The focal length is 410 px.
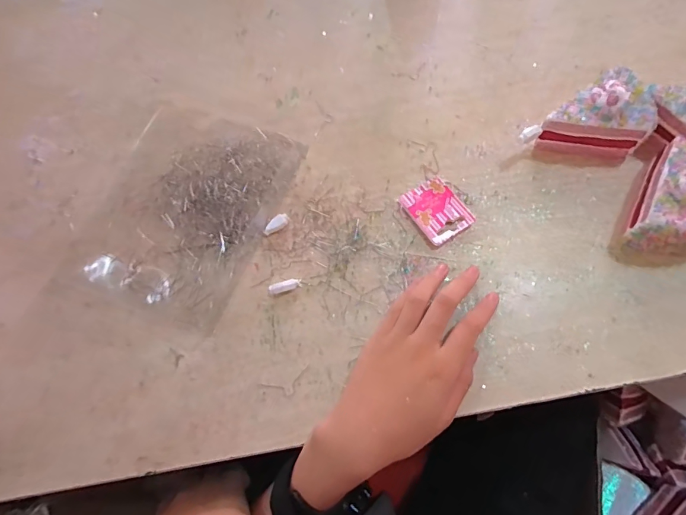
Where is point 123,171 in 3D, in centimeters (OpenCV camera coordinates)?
(-21.0, -8.3, 42.1)

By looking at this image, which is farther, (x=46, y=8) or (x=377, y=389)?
(x=46, y=8)

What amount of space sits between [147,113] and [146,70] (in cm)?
5.4

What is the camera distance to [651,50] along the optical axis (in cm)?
39.1

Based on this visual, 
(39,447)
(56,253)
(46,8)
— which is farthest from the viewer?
(46,8)

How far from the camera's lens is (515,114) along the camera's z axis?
0.387 meters

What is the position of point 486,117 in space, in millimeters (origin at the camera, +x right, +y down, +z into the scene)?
(141, -137, 390)

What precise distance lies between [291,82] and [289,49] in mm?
43

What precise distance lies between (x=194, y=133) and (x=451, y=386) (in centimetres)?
33.5

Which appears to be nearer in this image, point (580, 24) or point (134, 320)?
point (134, 320)

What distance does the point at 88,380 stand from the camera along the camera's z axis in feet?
1.197

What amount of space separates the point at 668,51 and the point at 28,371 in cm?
67.0

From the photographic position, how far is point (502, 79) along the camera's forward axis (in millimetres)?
400

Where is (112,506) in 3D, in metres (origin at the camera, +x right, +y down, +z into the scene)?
(-0.223, 0.243, 0.425)

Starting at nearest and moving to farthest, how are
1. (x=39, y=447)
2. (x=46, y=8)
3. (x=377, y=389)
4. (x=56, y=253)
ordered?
(x=377, y=389), (x=39, y=447), (x=56, y=253), (x=46, y=8)

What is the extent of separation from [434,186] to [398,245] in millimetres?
66

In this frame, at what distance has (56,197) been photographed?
1.387 feet

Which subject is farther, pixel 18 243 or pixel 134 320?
pixel 18 243

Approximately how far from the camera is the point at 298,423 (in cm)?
32.8

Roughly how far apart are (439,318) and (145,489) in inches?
14.32

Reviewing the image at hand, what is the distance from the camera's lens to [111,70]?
46.0cm

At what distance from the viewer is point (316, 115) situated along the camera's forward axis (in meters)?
0.417

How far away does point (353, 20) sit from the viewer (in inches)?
17.66
